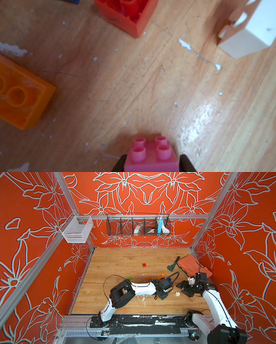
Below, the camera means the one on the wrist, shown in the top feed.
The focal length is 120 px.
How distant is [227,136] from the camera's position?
0.315 feet

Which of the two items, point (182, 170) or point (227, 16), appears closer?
point (182, 170)

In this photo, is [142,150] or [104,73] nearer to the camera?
[142,150]

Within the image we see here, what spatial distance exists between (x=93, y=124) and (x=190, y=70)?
9.0 centimetres

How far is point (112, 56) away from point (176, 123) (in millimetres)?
74

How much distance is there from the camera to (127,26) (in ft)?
0.308

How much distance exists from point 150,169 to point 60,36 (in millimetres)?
114

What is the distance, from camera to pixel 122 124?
0.337 ft

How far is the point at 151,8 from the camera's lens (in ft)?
0.308

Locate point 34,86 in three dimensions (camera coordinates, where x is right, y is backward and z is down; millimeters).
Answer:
(-72, -98, 1)

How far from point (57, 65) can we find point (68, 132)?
1.99 inches

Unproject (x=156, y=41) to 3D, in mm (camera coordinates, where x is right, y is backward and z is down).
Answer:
(16, -104, -34)

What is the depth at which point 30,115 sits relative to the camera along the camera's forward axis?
0.094 m

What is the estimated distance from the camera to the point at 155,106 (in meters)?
0.102

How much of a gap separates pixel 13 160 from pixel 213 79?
172 mm

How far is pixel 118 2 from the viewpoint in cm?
9.6

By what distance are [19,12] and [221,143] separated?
192 mm

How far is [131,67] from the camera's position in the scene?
10.4 cm

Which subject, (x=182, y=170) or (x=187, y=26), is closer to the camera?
(x=182, y=170)

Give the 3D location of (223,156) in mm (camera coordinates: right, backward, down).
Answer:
(73, -96, 56)

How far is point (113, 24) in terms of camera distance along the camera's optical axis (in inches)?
4.20
